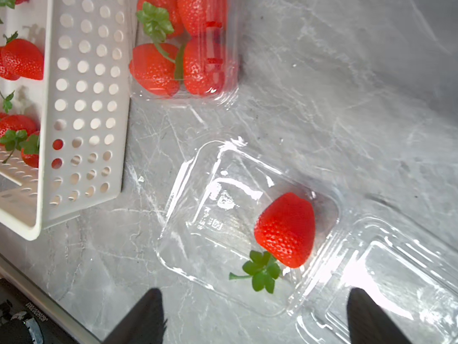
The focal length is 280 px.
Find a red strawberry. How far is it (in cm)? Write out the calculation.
Location: (284, 226)
Opposite edges: (271, 253), (311, 203)
Span in the image = sqrt((311 - 271)^2 + (253 - 203)^2) = 64 px
Actual span ≈ 4.1 cm
Distance from the camera = focal length * actual span / span in the image = 280 * 4.1 / 64 = 17.9 cm
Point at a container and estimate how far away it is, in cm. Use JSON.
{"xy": [201, 78], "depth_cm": 19.6}
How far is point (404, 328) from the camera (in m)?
0.185
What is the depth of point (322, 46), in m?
0.196
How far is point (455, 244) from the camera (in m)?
0.170
